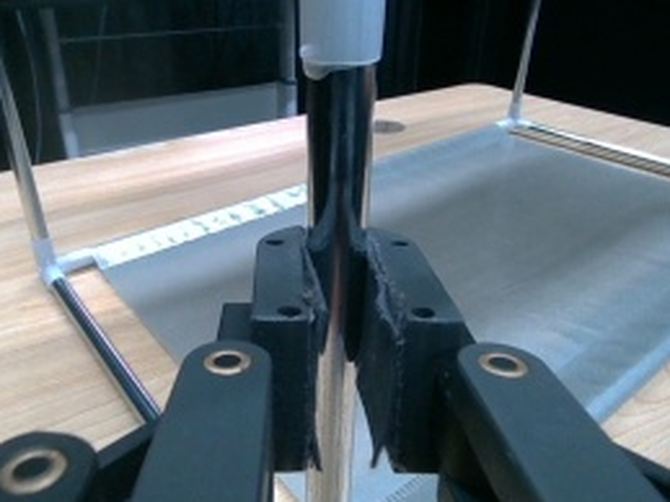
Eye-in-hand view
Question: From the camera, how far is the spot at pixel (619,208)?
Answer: Depth: 44.7 centimetres.

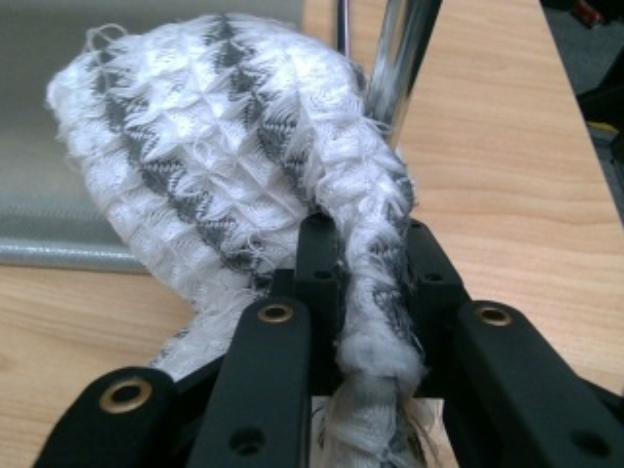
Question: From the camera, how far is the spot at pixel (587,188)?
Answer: Depth: 20.2 centimetres.

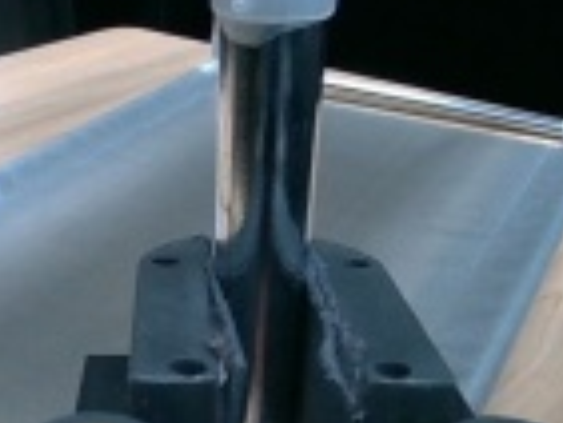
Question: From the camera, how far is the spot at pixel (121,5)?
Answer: Depth: 159.2 centimetres.

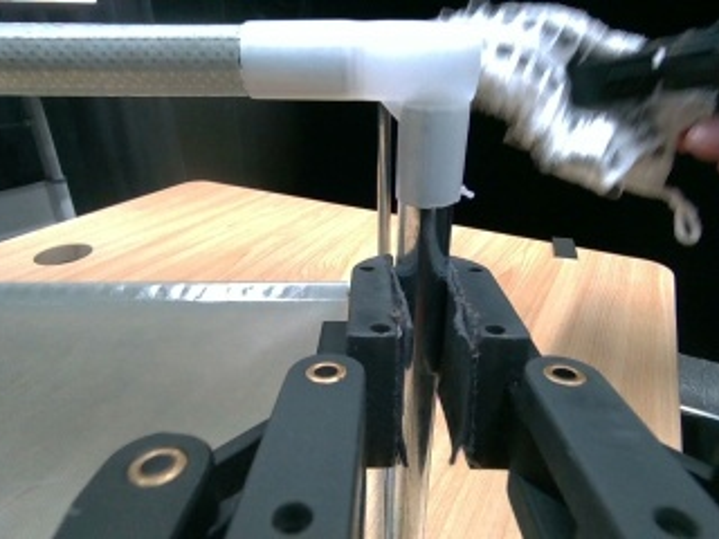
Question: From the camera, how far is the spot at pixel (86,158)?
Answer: Depth: 197.7 centimetres.

